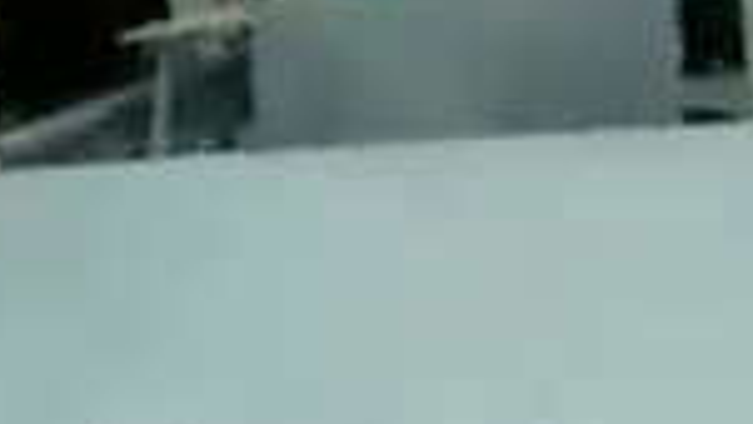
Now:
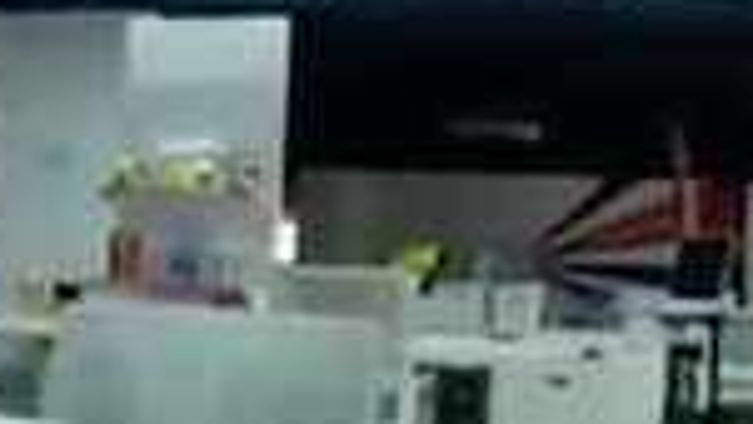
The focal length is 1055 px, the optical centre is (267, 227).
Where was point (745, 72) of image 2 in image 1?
out of view
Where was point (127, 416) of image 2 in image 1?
[365, 121]
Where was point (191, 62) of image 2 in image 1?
out of view
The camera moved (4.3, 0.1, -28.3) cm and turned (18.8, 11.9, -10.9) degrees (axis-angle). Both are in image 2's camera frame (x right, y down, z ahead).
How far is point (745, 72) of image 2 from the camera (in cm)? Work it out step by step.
In image 1: out of view, so can't triangulate
Depth by eye: about 532.4 cm
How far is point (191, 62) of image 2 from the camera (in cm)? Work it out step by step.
In image 1: out of view, so can't triangulate
Depth by eye: about 458.3 cm
